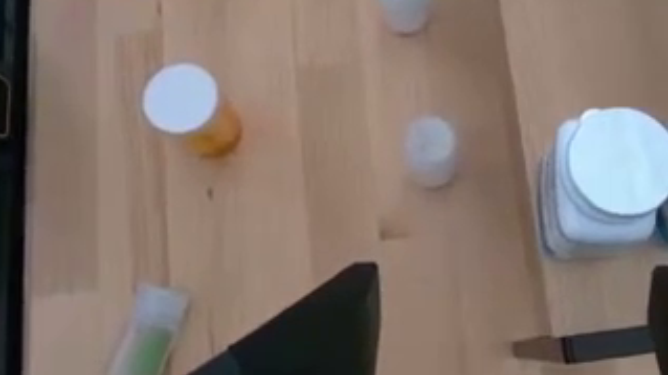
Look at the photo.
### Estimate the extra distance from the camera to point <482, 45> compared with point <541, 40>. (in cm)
Just about 15.8 centimeters.

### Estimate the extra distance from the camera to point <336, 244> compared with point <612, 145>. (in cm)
Just about 23.8 centimeters.

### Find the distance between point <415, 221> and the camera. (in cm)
45.9 centimeters or so.

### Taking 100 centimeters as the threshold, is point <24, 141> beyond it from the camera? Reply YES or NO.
NO

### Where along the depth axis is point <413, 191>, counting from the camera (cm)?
Roughly 46.4 centimeters.

